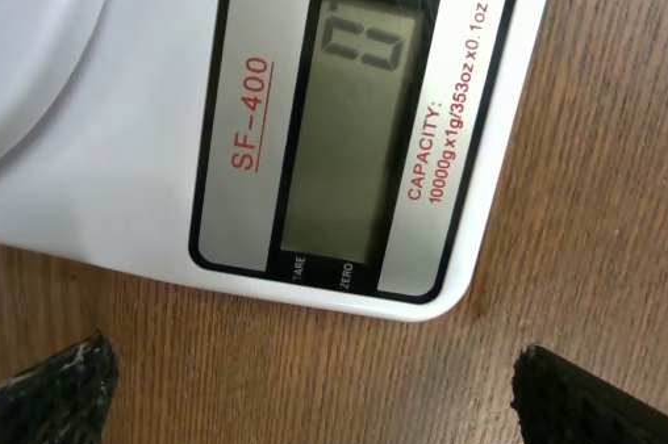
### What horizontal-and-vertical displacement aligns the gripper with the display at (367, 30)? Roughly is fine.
Go 10 millimeters to the right and 68 millimeters up.

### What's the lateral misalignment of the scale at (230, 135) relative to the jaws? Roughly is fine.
Looks like 18 millimeters to the left.

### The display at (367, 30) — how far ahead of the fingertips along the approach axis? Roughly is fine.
About 20 millimeters along the axis.

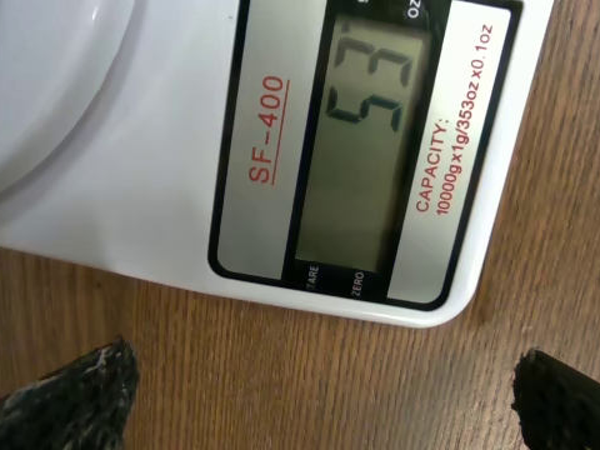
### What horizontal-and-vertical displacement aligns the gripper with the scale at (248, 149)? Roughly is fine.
Go 17 millimeters to the left and 49 millimeters up.

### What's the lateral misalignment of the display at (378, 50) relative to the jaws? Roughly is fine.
Looks like 10 millimeters to the right.

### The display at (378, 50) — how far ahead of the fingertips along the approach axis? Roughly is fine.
About 20 millimeters along the axis.

